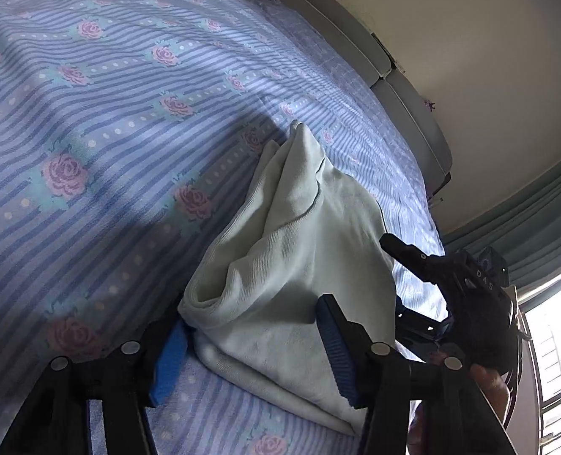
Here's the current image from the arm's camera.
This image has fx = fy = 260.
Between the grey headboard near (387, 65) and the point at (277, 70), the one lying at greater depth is the grey headboard near (387, 65).
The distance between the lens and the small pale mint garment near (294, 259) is 12 centimeters.
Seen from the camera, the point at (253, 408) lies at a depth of 10 centimeters.
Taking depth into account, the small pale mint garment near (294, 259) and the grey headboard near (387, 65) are 192 centimeters apart.
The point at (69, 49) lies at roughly 9 centimeters from the camera.
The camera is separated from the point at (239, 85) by 21 centimeters.
